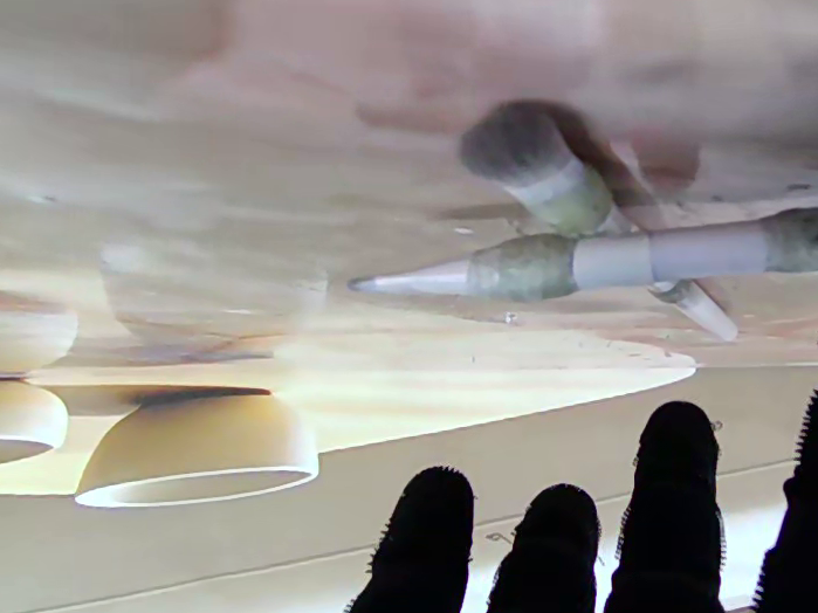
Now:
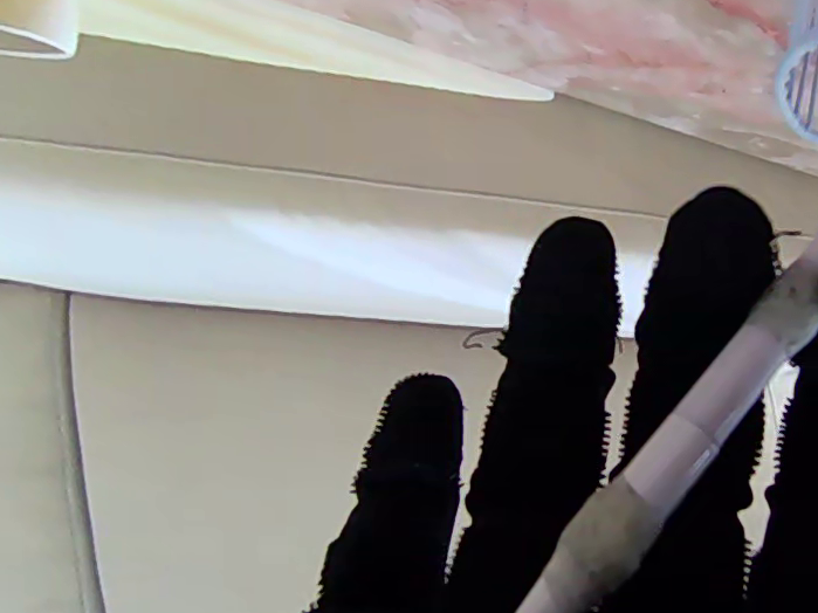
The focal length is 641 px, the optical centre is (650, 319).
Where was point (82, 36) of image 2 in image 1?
[320, 455]
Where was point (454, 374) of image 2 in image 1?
out of view
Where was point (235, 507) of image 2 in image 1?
out of view
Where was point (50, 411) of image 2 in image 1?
out of view
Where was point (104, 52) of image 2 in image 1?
[338, 461]
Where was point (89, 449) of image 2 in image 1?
out of view
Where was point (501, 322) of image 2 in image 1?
hidden
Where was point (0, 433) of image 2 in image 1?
out of view
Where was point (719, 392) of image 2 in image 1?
moved
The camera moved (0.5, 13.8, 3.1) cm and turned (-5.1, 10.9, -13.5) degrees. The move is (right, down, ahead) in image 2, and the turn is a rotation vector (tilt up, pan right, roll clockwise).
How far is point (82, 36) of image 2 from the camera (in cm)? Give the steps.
Same point in image 1: (320, 455)
Lens distortion: too large to triangulate
Depth by eye ~ 32.6 cm
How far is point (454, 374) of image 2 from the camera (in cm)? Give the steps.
Same point in image 1: out of view, so can't triangulate
Depth by eye ~ 38.3 cm
